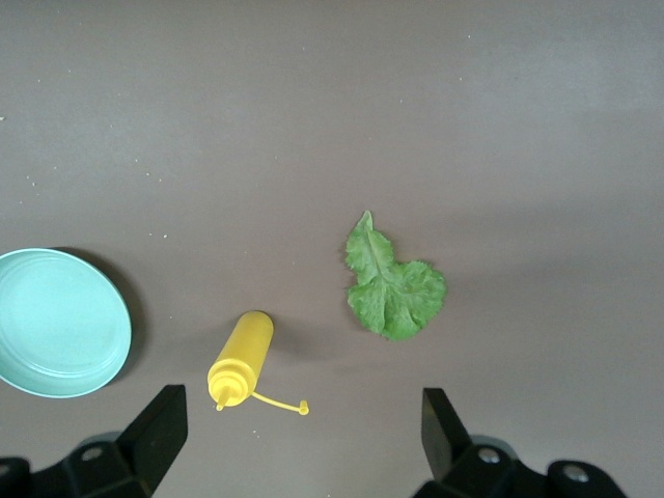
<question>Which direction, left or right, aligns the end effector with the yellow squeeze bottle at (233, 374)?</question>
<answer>left</answer>
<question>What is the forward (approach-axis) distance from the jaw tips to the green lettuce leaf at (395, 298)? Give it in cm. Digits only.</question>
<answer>34.2</answer>
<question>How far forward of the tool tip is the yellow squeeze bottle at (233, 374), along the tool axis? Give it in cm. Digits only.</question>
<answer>20.9</answer>
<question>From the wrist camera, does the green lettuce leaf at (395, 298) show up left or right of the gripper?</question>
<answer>right</answer>
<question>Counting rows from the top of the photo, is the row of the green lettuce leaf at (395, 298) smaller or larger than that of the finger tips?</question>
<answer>smaller</answer>
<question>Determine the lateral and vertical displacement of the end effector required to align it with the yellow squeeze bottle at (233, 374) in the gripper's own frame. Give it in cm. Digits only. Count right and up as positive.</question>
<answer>-8.3, -8.2</answer>
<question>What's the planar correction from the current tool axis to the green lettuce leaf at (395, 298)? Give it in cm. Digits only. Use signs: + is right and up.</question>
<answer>9.1, -4.0</answer>
